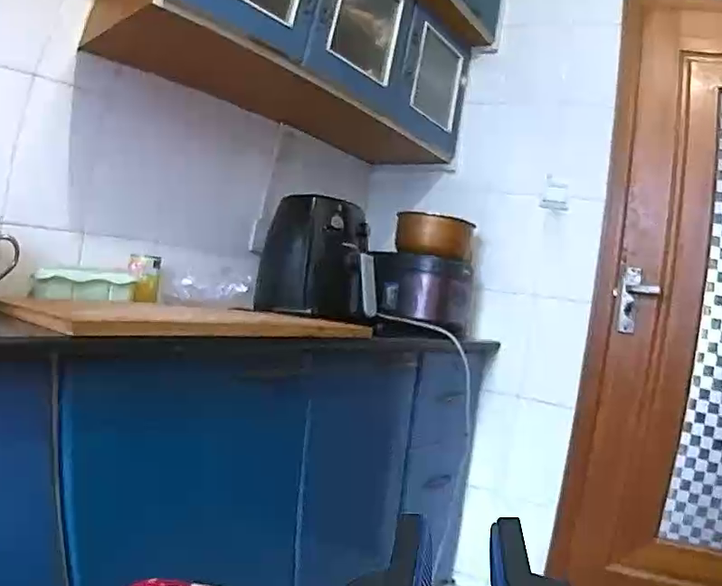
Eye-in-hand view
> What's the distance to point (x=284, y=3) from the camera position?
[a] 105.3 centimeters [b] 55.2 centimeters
a
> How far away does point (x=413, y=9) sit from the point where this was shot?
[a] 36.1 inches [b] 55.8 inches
b
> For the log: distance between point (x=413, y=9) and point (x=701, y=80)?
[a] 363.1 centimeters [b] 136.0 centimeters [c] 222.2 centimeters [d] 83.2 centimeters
d
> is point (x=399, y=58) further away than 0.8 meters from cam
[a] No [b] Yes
b
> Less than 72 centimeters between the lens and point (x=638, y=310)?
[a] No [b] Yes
a
